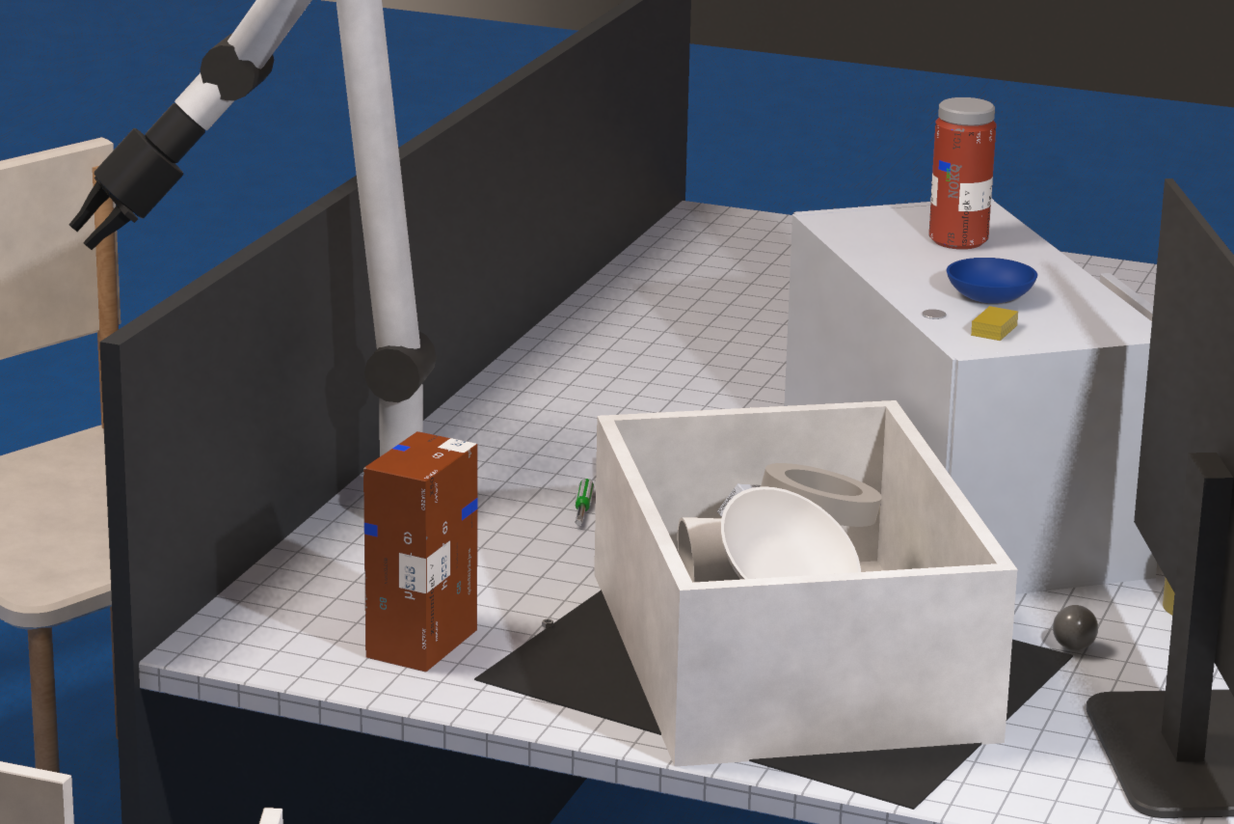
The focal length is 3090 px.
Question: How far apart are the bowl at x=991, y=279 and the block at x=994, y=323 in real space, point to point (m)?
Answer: about 0.15 m

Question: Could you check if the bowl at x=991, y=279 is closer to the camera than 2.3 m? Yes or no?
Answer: no

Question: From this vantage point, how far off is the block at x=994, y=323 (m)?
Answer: about 2.98 m

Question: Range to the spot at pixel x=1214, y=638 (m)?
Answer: about 2.66 m

